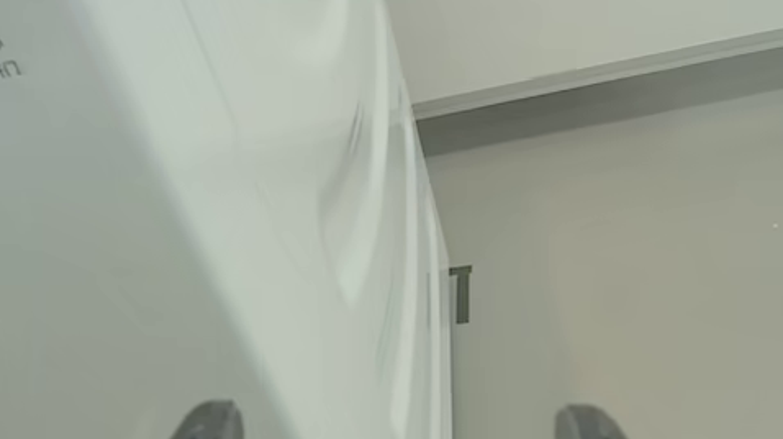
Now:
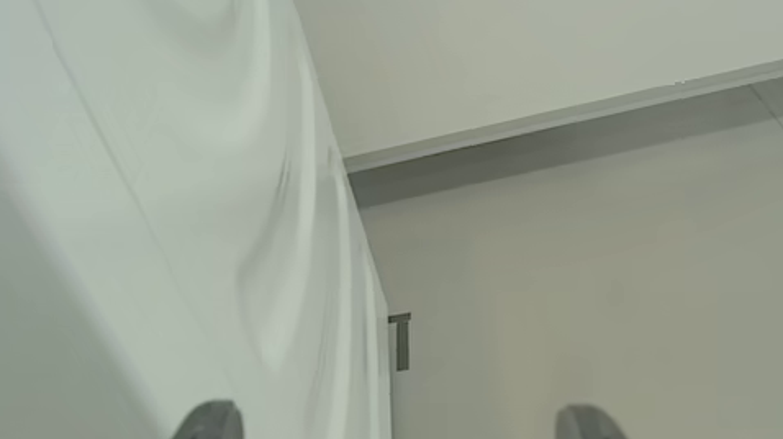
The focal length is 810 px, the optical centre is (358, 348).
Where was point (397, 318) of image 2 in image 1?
[458, 270]
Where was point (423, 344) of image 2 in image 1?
[482, 298]
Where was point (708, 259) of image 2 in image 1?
out of view
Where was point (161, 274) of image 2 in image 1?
[250, 190]
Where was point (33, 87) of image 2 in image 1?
out of view
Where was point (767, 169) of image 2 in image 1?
out of view
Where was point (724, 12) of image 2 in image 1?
out of view
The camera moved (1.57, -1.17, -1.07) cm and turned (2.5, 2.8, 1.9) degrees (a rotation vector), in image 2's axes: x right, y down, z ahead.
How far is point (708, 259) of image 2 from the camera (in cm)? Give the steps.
In image 1: out of view, so can't triangulate
Depth: about 68.5 cm
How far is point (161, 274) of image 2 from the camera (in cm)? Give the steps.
In image 1: (250, 190)
Lens distortion: small
With the camera's turn undone = (250, 190) rotated by (-2.5, -2.8, -1.9) degrees = (206, 230)
Shift in x = 206 - 161 = 45 px
Pixels from centre = 206 - 358 = -152 px
Depth = (focal length * move right - pixels from centre * move ahead) / shift = (810 * 1.57 - (-152) * (-1.07)) / 45 = (1271.7 - 162.64) / 45 = 1109.06 / 45 = 24.6 cm
